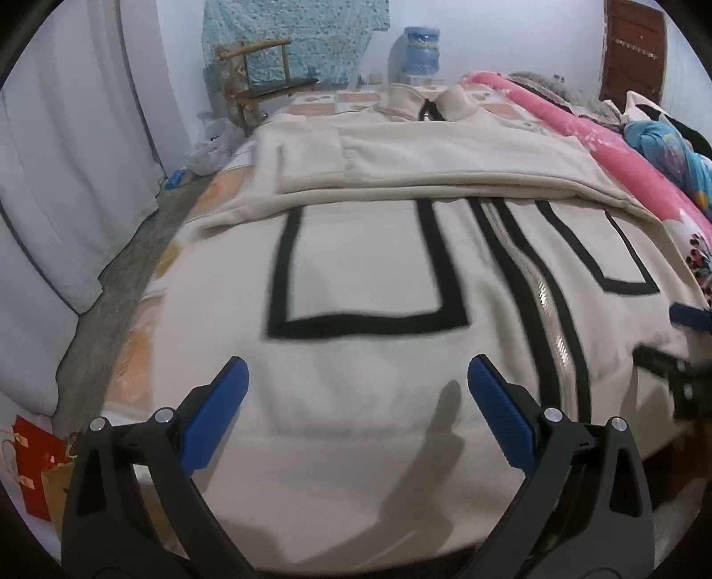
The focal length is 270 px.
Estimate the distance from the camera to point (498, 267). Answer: The scene depth at point (498, 267) is 6.5 in.
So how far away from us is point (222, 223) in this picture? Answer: From the viewpoint of this photo, point (222, 223) is 8.2 in away.
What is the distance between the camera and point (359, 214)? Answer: Point (359, 214) sits 8.3 in from the camera.
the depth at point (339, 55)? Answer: The range from the camera to point (339, 55) is 57.2 in.
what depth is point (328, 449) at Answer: Point (328, 449) is at a depth of 4.3 in.
